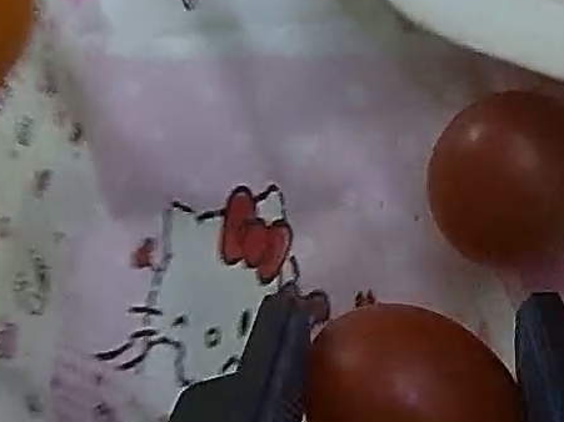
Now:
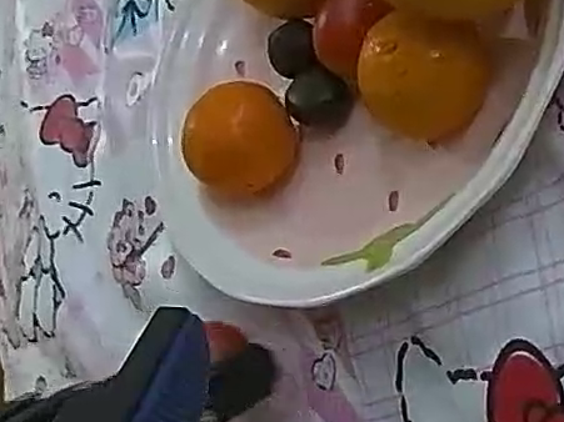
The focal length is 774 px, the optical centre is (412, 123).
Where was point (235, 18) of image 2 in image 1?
out of view
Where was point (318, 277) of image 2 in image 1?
out of view
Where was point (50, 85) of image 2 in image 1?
out of view
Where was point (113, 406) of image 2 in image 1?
on the gripper
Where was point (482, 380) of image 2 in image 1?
out of view
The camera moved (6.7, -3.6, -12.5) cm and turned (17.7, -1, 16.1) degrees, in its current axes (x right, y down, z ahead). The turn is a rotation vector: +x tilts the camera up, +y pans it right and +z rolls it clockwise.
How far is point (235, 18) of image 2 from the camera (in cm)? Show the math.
Match in image 1: out of view, so can't triangulate
Depth by eye: about 33.5 cm
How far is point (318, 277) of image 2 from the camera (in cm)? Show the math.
Match in image 1: out of view, so can't triangulate
Depth by eye: about 24.4 cm
